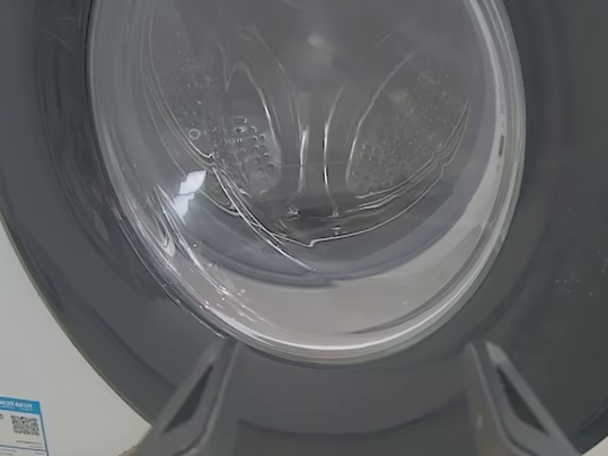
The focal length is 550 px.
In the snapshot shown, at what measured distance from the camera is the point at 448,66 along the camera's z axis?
1.310ft

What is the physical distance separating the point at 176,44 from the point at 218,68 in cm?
3.2

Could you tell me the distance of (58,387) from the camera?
0.515 metres

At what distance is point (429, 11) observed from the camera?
0.384 m

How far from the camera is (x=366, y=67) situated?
16.46 inches

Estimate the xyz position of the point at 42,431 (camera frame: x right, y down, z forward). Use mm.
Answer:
(-253, 197, 539)

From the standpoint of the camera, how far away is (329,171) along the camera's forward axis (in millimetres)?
454

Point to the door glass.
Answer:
(308, 120)

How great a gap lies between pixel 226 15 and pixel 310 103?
83 mm

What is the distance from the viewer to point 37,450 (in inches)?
21.63

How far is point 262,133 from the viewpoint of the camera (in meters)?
0.445

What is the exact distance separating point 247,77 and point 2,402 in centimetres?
37.7

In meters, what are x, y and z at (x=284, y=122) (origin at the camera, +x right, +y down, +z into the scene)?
(-0.013, -0.080, 0.441)

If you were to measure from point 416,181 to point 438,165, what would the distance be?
2.1 centimetres

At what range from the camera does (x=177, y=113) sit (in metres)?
0.426
